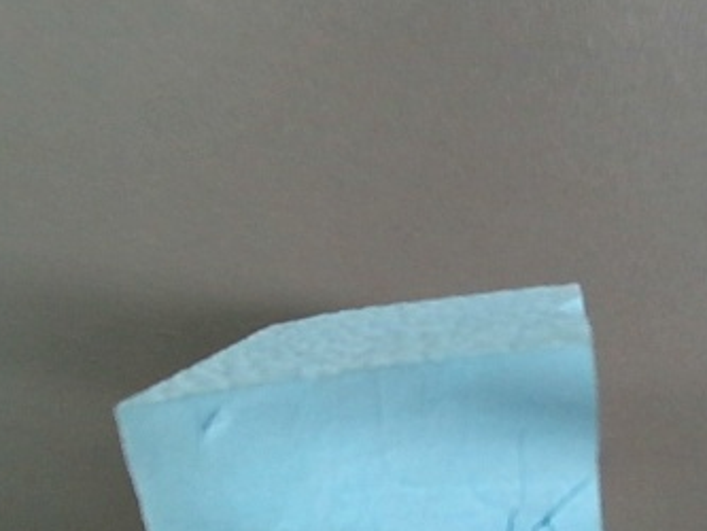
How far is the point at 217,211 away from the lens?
0.318 m

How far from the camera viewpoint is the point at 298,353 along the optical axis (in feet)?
0.400

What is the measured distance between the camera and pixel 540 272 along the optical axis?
29.9 centimetres

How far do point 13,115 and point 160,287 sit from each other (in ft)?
0.263

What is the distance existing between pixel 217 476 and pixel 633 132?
0.230 metres

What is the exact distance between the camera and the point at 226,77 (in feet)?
1.020

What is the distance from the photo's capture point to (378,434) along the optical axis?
0.100 metres

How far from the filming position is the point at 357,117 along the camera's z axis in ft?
0.999

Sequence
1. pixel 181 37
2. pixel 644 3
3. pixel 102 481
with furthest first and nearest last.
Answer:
pixel 102 481 > pixel 181 37 > pixel 644 3

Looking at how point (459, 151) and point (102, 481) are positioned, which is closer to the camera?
point (459, 151)

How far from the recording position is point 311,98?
30.7cm

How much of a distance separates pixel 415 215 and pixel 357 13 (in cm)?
7.3

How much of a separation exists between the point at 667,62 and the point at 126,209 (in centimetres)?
20.4

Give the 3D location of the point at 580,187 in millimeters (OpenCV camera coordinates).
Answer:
(82, -28, 293)

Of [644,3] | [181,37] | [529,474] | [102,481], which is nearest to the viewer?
[529,474]

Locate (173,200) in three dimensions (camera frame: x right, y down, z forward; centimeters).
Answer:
(-6.5, -2.3, 32.0)

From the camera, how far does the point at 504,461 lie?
98 mm

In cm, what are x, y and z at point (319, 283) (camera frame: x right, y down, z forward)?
(-1.2, 0.7, 31.3)

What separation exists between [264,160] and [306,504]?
22.1 centimetres

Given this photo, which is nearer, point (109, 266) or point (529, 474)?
point (529, 474)

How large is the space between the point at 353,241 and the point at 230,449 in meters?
0.211

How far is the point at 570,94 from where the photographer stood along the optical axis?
0.290 m
